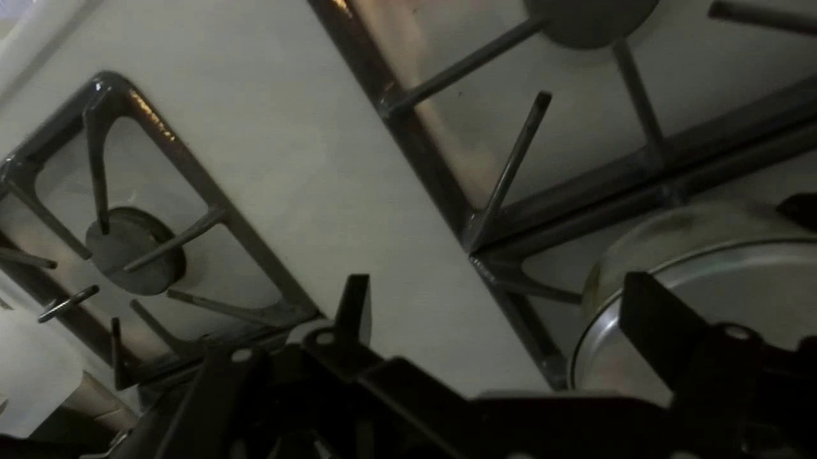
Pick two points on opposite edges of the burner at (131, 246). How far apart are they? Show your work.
True size ≈ 7.7 cm
Edge pixels: (109, 218), (166, 289)
Size in the image = √((166 - 109)² + (289 - 218)²) = 91 px
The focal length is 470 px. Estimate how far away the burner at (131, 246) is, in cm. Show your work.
Distance from the camera = focal length × true size / size in the image = 470 × 7.7 / 91 = 39.8 cm
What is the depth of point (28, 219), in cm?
40.7
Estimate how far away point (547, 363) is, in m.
0.361
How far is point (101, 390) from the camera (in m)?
0.502
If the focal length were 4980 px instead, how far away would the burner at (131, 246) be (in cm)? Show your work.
Distance from the camera = focal length × true size / size in the image = 4980 × 7.7 / 91 = 421.4 cm
